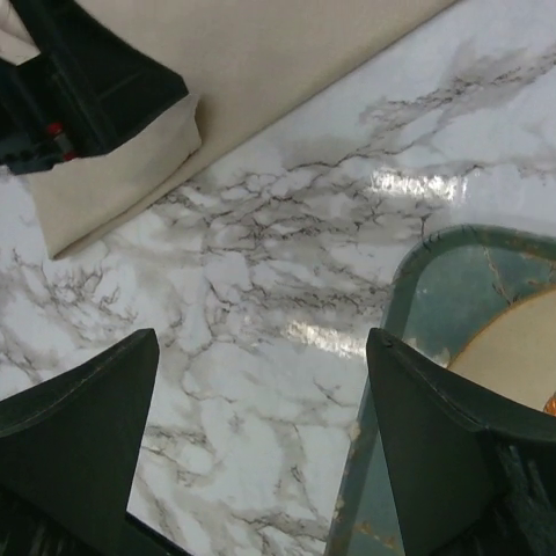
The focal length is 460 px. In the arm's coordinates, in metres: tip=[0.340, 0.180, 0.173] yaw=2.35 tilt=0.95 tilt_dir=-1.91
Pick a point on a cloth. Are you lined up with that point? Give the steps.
Cloth: pixel (256, 57)
Spot straight below the gripper: (389, 302)
Offset right in the image ≈ -0.097 m
Offset up in the image ≈ 0.166 m
Image right, in the arm's axes = (cos(yaw), sin(yaw)) = (cos(2.35), sin(2.35)) = (-0.703, 0.711)
Image up, in the arm's axes = (-sin(yaw), cos(yaw)) = (-0.711, -0.703)
Move = offset right × image right + offset up × image up = -0.097 × (-0.703, 0.711) + 0.166 × (-0.711, -0.703) = (-0.050, -0.186) m
New position = tip + move = (0.340, 0.180) + (-0.050, -0.186) = (0.290, -0.006) m
Length of the move = √((-0.050)² + (-0.186)²) = 0.193 m
Lined up (within 0.02 m)? 0.193 ≥ 0.02, so no
